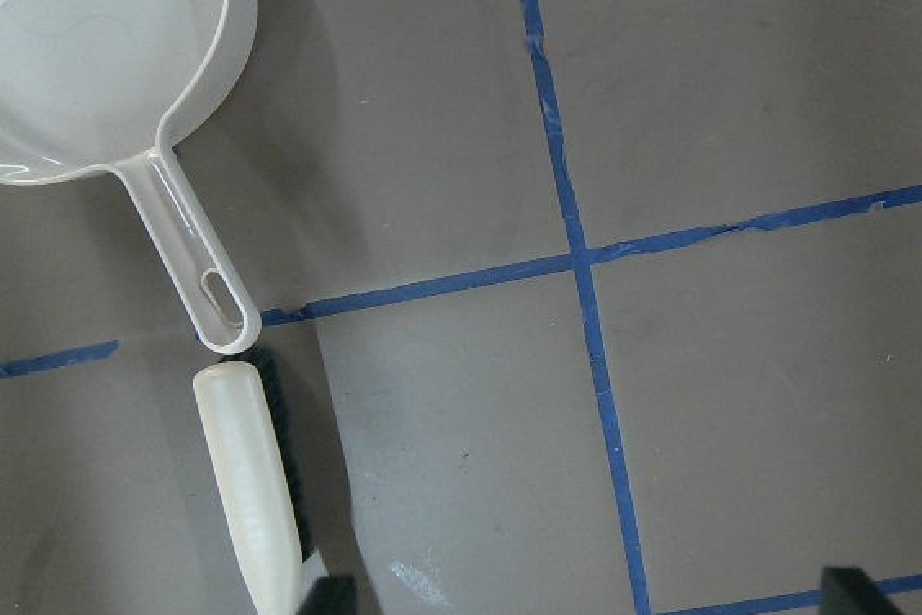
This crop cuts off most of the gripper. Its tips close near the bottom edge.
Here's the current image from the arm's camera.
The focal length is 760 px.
Operator: In the direction the gripper is pointing, how far off is the brush handle at pixel 231,396 in metres? Round it. Return JSON.
Robot: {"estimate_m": 0.28}
Operator: Which way is the brush handle at pixel 231,396 from the gripper, left or right? Return JSON.
Robot: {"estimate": "left"}
